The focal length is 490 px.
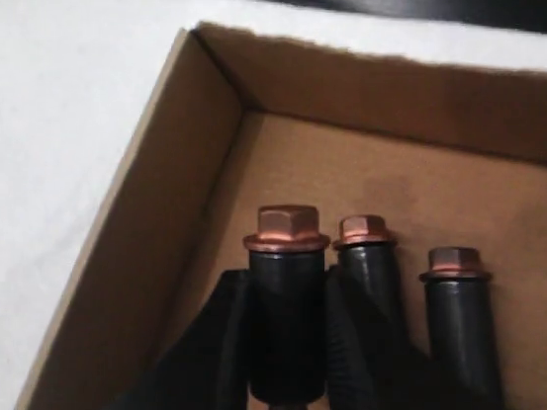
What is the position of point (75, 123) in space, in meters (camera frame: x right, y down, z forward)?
(-0.092, -0.038, 0.228)

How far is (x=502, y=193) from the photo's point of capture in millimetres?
169

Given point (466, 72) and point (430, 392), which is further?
point (466, 72)

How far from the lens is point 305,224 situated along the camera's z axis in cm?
10.8

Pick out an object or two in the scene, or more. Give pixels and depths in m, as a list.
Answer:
- sleeved bolt (284, 306): 0.106 m

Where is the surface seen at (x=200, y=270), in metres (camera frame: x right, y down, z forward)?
(-0.028, 0.025, 0.187)

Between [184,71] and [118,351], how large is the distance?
0.312 feet

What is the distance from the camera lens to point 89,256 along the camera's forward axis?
0.467ft

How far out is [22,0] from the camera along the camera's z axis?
26.9 centimetres

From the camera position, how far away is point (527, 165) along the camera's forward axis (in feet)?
0.558

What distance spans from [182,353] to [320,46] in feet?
0.325

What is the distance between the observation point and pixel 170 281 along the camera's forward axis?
18.4cm

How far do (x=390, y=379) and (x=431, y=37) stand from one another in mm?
162

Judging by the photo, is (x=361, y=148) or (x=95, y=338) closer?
(x=95, y=338)

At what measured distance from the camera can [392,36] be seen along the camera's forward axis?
0.199 m

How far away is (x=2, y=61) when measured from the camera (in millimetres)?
255

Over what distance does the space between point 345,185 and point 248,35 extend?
2.64 inches

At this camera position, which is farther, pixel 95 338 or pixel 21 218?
pixel 21 218
